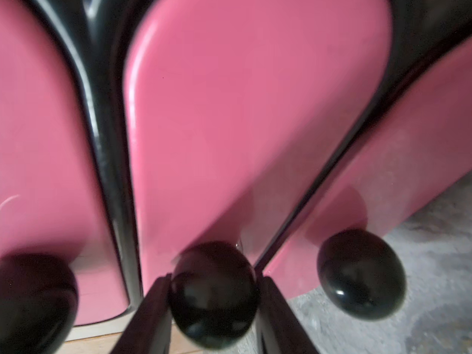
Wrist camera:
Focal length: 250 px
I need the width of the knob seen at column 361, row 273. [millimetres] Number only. 30
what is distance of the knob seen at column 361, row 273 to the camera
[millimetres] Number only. 91
